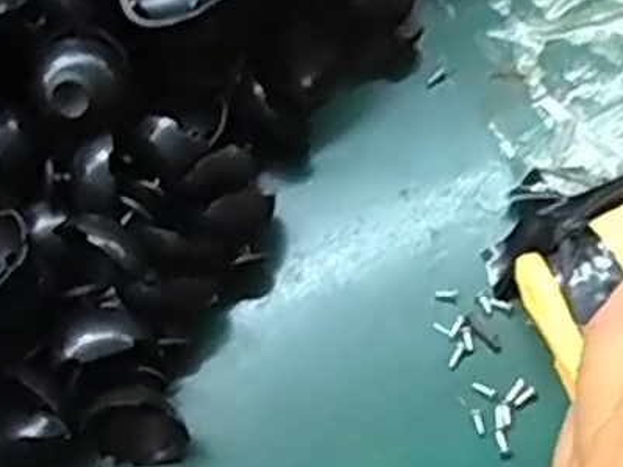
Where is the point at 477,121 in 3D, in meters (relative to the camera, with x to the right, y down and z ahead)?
(0.049, -0.033, 0.305)

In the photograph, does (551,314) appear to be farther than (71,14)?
No

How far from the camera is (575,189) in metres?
0.292

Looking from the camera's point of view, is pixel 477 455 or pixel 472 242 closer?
pixel 477 455

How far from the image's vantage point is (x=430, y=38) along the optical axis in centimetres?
32.0

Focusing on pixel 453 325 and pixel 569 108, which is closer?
pixel 453 325

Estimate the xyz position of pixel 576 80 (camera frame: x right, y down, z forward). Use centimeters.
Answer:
(8.0, -4.6, 30.8)

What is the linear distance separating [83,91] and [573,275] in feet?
0.450

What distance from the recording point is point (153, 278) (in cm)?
26.8

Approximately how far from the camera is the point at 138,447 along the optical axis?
265 millimetres

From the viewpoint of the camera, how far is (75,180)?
28.0cm

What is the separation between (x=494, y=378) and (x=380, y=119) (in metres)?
0.090

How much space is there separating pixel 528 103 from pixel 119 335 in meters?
0.139

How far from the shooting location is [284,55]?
308 mm

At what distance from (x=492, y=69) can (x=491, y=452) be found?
11.9 cm

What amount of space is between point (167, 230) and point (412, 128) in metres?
0.084

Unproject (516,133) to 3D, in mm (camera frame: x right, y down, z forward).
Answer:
(60, -29, 302)

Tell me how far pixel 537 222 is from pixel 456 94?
52 millimetres

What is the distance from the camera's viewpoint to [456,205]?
293 mm

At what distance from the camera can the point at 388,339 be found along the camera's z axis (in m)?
0.280

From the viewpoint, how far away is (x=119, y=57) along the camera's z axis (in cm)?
28.6
